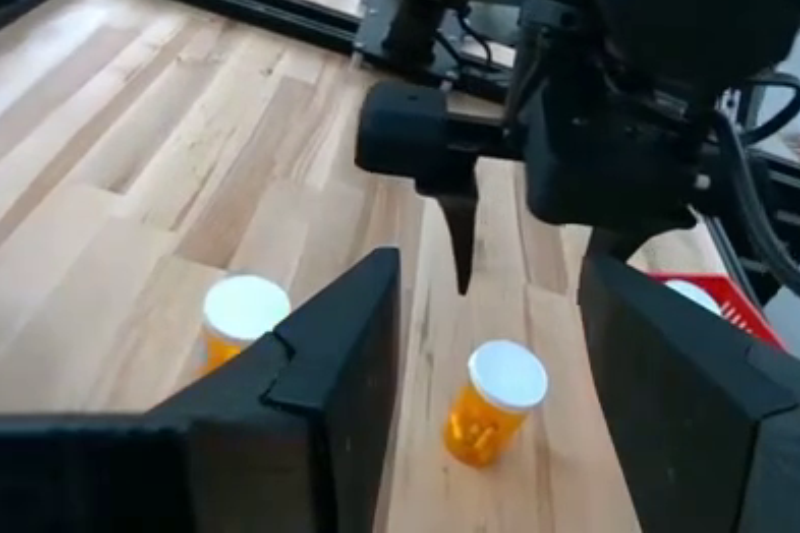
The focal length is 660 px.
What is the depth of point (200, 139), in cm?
55.5
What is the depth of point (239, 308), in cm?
34.6
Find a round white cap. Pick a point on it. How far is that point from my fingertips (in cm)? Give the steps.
Where the fingertips would meet: pixel (500, 288), depth ≈ 11.0 cm
Round white cap: pixel (505, 369), depth ≈ 37.3 cm
Forward = object depth - fingertip depth = 37.3 - 11.0 = 26.3 cm
Right of the fingertips ≈ 2.7 cm
Down from the fingertips ≈ 9.2 cm
Distance = √(forward² + right² + down²) = √(26.3² + 2.7² + 9.2²) = 28.0 cm
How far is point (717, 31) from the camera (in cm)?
18.8
